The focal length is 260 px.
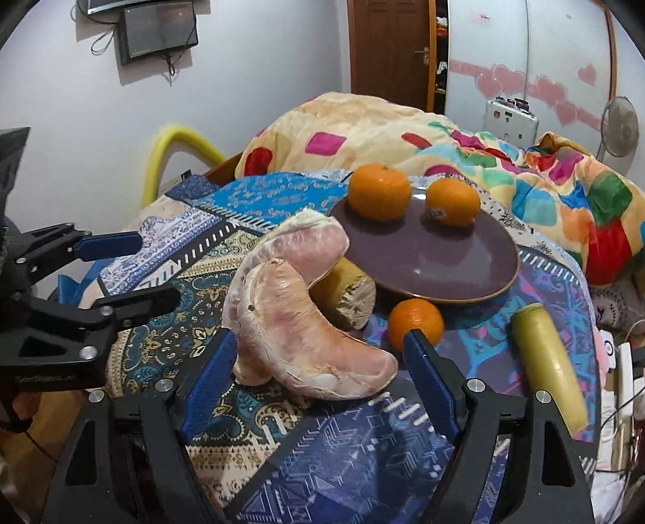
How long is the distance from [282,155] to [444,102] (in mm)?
1679

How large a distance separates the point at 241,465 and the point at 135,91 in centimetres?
134.2

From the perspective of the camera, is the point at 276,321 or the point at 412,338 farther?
the point at 276,321

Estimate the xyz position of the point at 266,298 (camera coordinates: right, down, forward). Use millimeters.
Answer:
(-28, 18, 126)

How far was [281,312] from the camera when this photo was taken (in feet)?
0.416

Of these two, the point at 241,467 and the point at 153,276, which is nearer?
the point at 241,467

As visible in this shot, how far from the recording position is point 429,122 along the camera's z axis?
0.743 m

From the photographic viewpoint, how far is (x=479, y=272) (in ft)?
0.656

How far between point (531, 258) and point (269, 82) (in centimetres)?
187.3

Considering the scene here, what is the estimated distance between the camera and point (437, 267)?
21.3 centimetres

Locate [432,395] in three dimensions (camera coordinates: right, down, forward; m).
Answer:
(0.039, 0.046, 0.075)

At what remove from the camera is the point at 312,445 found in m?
0.114

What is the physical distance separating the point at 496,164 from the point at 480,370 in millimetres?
598

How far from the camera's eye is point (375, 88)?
219.8 cm

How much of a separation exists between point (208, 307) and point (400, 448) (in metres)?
0.174

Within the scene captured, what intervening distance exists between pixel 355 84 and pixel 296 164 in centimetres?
238.9

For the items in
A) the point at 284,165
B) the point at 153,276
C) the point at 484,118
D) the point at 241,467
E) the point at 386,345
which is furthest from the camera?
the point at 484,118

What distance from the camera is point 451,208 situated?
235mm

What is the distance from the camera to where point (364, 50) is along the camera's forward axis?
1956mm

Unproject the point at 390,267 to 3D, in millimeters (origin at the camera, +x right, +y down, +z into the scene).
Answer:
(57, 4, 214)

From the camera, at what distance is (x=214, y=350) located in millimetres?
90

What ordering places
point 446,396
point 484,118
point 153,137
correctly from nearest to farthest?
point 446,396, point 153,137, point 484,118

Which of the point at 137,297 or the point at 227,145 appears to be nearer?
the point at 137,297
